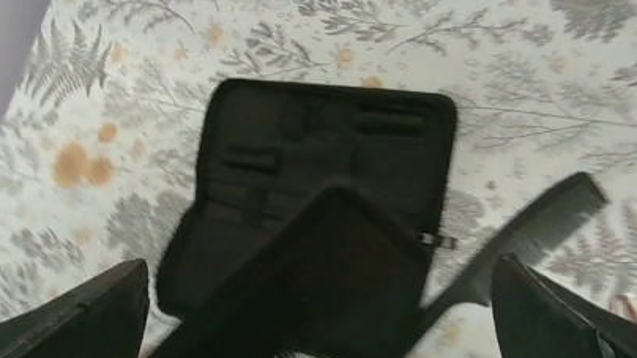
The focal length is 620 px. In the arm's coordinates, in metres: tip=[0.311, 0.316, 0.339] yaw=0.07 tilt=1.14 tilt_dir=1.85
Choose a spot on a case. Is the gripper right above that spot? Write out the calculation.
Case: pixel (278, 141)
Going straight down, the gripper lands at: (509, 316)
Offset right in the image ≈ -0.177 m
Offset up in the image ≈ 0.145 m
Image right, in the arm's axes = (cos(yaw), sin(yaw)) = (cos(0.07), sin(0.07)) = (0.998, 0.070)
Image up, in the arm's axes = (-sin(yaw), cos(yaw)) = (-0.070, 0.998)
Move = offset right × image right + offset up × image up = -0.177 × (0.998, 0.070) + 0.145 × (-0.070, 0.998) = (-0.187, 0.132) m
New position = tip + move = (0.311, 0.316) + (-0.187, 0.132) = (0.124, 0.448) m
Length of the move = √((-0.187)² + 0.132²) = 0.229 m
Lined up (within 0.02 m)? 0.229 ≥ 0.02, so no
